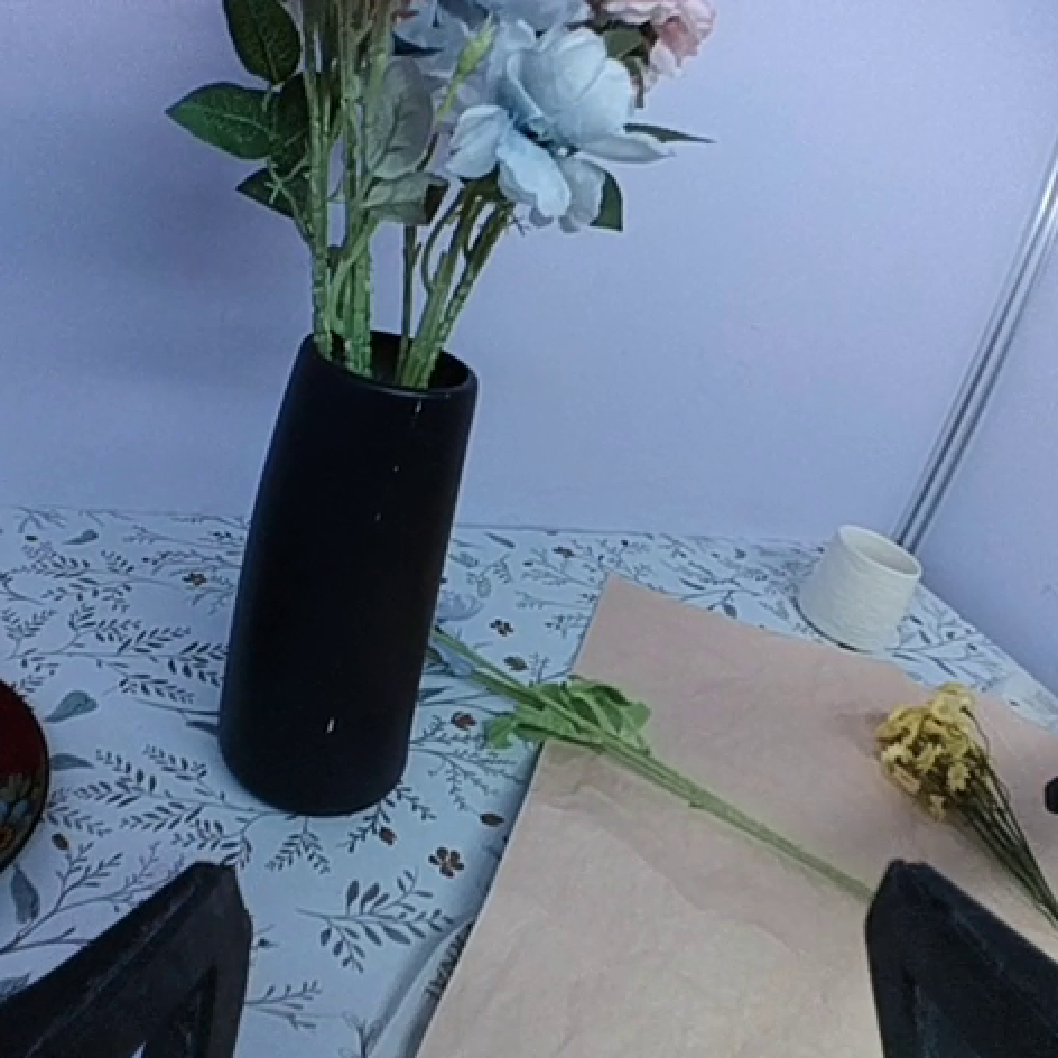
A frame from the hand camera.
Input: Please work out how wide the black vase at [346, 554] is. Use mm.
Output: 79 millimetres
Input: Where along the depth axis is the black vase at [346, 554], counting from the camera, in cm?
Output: 27.5 centimetres
